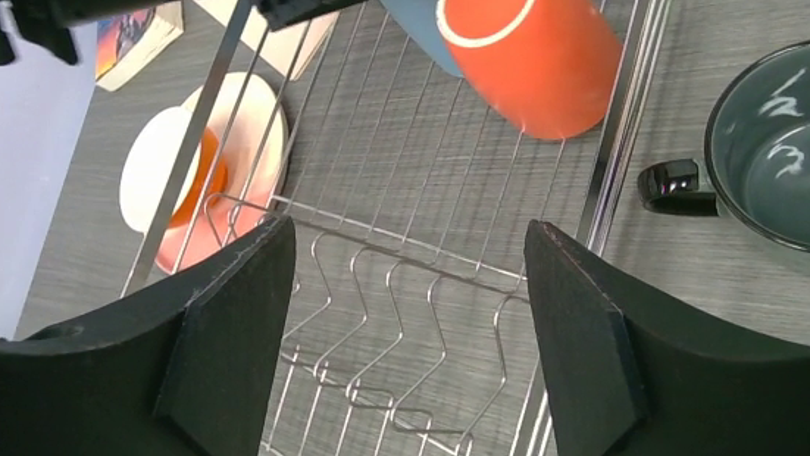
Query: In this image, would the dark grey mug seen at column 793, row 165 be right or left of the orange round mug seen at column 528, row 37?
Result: right
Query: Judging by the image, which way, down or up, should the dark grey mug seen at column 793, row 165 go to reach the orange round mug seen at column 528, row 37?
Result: up
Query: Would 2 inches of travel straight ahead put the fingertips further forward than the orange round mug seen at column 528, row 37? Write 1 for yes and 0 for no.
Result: 0
